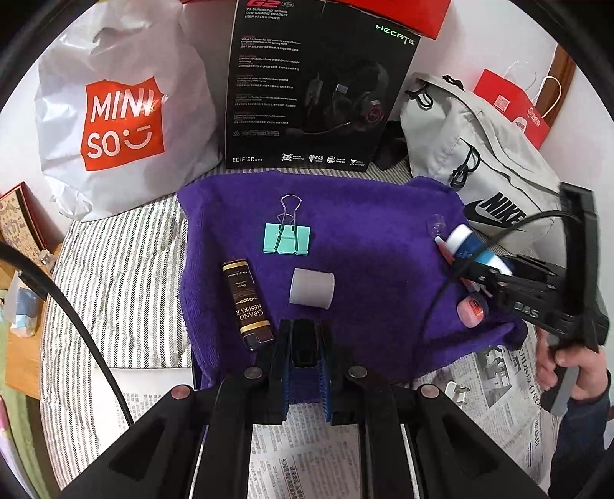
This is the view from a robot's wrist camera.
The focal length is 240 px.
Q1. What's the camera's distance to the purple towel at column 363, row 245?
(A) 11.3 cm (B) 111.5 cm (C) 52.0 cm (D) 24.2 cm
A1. D

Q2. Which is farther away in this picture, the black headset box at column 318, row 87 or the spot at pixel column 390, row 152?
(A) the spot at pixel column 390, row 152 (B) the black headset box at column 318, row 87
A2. A

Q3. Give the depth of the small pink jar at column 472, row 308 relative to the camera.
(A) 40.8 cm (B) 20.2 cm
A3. B

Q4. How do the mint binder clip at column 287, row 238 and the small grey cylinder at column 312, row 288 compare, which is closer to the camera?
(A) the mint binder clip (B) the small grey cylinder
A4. B

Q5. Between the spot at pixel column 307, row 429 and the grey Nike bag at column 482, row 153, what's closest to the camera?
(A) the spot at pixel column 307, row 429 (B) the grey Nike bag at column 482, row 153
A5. A

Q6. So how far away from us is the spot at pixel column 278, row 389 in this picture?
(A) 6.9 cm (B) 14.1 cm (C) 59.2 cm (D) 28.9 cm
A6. A

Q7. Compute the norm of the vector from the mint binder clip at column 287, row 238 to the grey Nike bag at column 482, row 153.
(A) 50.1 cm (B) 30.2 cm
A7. B

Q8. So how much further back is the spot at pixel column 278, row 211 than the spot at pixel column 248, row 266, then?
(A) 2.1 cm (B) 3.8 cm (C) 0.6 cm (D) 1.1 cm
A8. B

